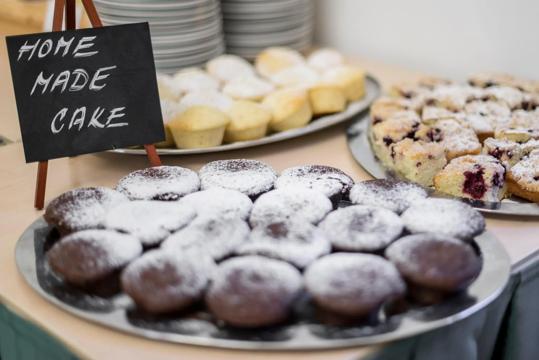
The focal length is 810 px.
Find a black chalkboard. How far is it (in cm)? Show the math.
Pixel: (85, 90)
Edge pixels: (15, 95), (157, 86)
Size in pixels = sqrt((157 - 15)^2 + (95 - 86)^2) = 142 px
True size ≈ 13.8 cm
Depth = focal length * true size / size in pixels = 810 * 13.8 / 142 = 78.7 cm
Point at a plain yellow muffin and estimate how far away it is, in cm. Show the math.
Pixel: (199, 127)
Edge pixels: (172, 133), (229, 121)
Size in pixels = sqrt((229 - 172)^2 + (133 - 121)^2) = 58 px
True size ≈ 6.5 cm
Depth = focal length * true size / size in pixels = 810 * 6.5 / 58 = 90.8 cm
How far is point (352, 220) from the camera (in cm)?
68.4
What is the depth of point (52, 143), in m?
0.778
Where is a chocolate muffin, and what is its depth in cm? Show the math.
Pixel: (352, 284)
Edge pixels: (305, 283), (405, 286)
Size in pixels = sqrt((405 - 305)^2 + (286 - 283)^2) = 100 px
True size ≈ 7.7 cm
Depth = focal length * true size / size in pixels = 810 * 7.7 / 100 = 62.4 cm
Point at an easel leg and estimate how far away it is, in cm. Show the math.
Pixel: (41, 184)
Edge pixels: (38, 208), (43, 161)
Size in pixels = sqrt((43 - 38)^2 + (208 - 161)^2) = 47 px
True size ≈ 4.6 cm
Depth = focal length * true size / size in pixels = 810 * 4.6 / 47 = 79.3 cm
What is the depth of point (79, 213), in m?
0.705
